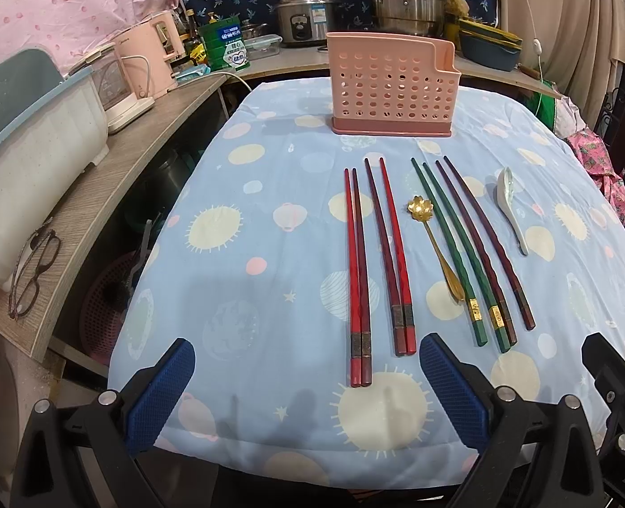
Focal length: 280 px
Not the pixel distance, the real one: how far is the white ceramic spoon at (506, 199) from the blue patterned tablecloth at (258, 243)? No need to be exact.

275 mm

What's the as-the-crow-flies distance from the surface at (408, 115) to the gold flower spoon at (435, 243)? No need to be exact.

206 mm

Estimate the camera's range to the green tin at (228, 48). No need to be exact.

607 mm

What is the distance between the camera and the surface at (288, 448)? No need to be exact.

157 mm

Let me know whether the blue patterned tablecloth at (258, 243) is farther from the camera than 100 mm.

yes

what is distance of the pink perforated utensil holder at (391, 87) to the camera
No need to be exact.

304 mm

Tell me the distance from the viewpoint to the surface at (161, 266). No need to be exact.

258 mm

